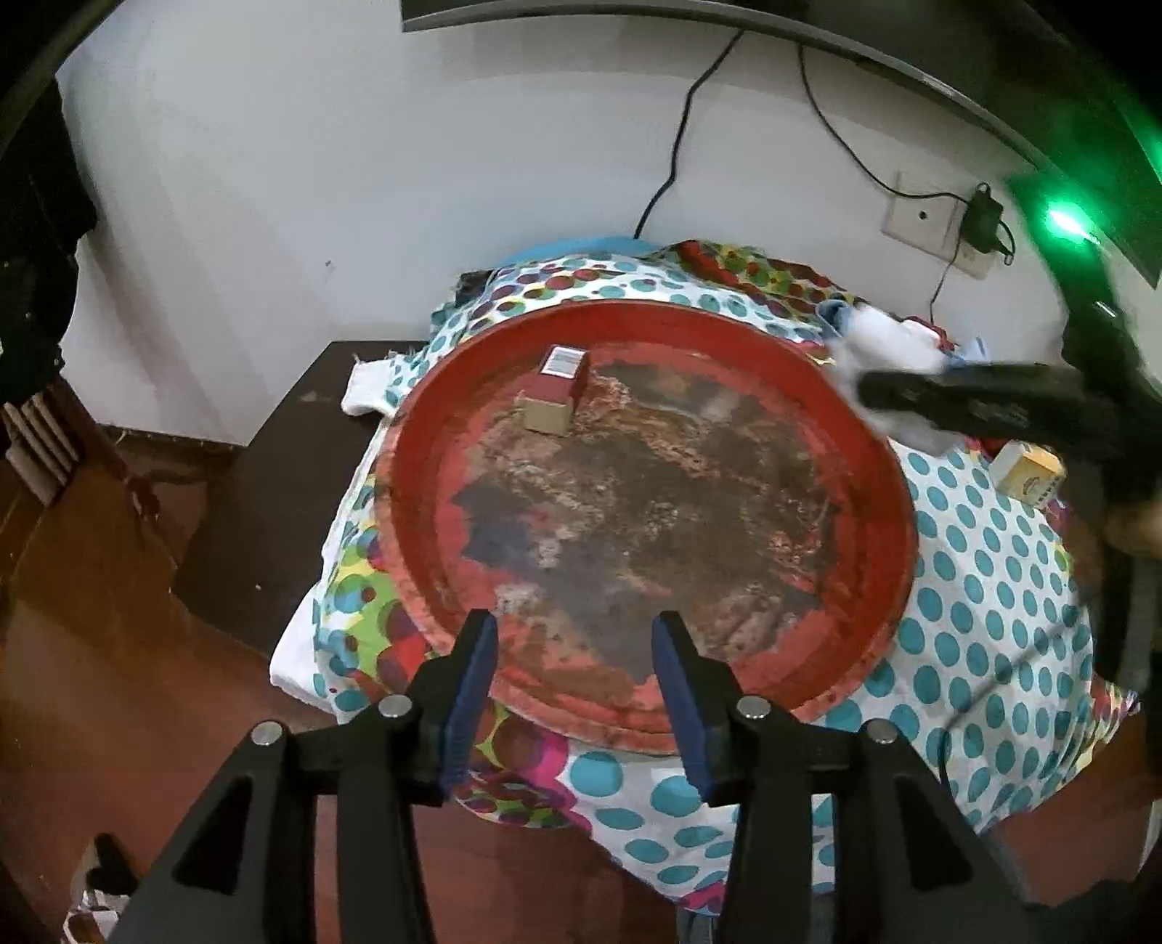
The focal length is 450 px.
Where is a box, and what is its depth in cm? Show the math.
Pixel: (550, 398)
Edges: (530, 380), (579, 398)
Size in pixels = √((579 - 530)² + (398 - 380)²) = 52 px
True size ≈ 3.4 cm
Depth = focal length × true size / size in pixels = 450 × 3.4 / 52 = 29.4 cm
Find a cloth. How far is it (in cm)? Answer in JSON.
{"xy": [639, 811], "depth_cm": 17.3}
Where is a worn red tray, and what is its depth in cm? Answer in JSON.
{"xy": [712, 483], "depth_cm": 27.5}
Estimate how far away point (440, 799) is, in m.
0.063
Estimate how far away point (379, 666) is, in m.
0.206
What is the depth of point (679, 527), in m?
0.255
